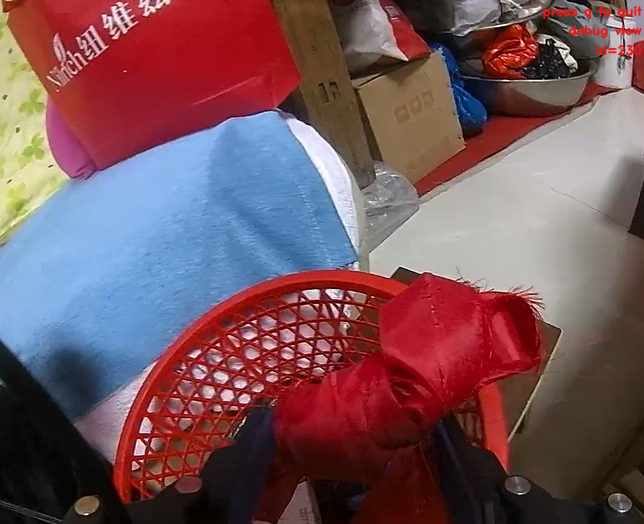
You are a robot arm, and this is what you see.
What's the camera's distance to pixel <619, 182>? 0.680 m
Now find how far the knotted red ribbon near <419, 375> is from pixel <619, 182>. 0.961 m
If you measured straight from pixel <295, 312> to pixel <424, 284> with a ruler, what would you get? 0.155 m
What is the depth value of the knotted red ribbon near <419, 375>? 0.097 m
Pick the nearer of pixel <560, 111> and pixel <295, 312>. pixel <295, 312>
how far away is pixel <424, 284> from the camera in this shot 0.121 m
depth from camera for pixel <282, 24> 0.507 m
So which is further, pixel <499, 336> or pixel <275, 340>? pixel <275, 340>
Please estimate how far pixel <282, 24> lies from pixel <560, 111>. 0.966 m
